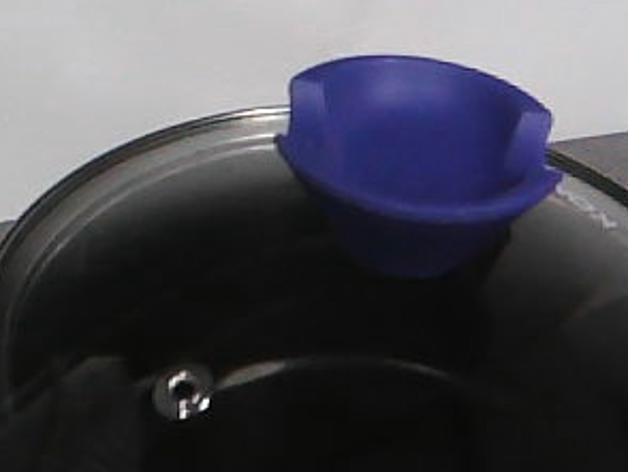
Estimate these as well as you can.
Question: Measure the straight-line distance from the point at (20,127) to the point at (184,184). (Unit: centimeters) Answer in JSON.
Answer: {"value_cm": 21.2}

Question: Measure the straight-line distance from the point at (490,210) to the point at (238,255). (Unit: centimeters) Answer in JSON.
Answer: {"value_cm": 8.4}

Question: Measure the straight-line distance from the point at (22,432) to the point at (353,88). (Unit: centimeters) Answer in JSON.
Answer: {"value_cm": 14.2}

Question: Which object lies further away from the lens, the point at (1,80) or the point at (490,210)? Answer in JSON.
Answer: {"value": "point at (1,80)"}

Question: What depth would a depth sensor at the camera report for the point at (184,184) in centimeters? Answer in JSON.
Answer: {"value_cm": 27.3}

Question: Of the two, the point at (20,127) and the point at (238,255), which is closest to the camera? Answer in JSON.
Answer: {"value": "point at (238,255)"}

